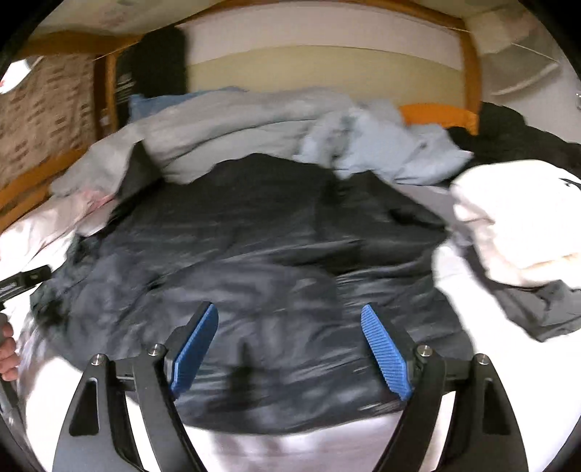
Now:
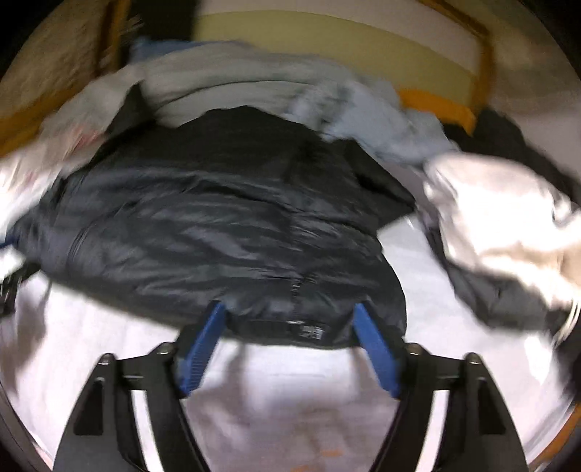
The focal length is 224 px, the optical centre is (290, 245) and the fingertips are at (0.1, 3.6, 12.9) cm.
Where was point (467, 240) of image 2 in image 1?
[507, 256]
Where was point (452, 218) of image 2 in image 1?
[491, 234]
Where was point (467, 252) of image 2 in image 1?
[509, 269]
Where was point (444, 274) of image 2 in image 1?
[492, 298]
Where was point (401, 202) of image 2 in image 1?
[433, 228]
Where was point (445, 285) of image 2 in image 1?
[497, 311]
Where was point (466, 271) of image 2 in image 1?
[511, 287]
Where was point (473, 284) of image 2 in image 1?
[521, 302]
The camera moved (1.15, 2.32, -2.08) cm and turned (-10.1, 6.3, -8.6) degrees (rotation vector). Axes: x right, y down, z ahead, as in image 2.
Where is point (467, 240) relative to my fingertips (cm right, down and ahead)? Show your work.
Match in image 1: (507, 256)
Lens distortion: too large to triangulate
Depth by eye ≈ 19.6 cm
Right of the camera ≈ 20.2 cm
Down from the camera ≈ -0.6 cm
From the fingertips = (right, down, depth) − fingertips = (20.2, -0.6, 19.6) − (0.1, 3.6, 12.9) = (20.1, -4.2, 6.7) cm
Would the fingertips close on that exact spot? no
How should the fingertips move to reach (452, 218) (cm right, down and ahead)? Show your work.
Match in image 1: (491, 234)
Lens distortion: too large to triangulate
Depth by eye ≈ 20.5 cm
Right of the camera ≈ 18.5 cm
Down from the camera ≈ -3.0 cm
From the fingertips = (right, down, depth) − fingertips = (18.5, -3.0, 20.5) − (0.1, 3.6, 12.9) = (18.4, -6.6, 7.6) cm
Would the fingertips close on that exact spot? no
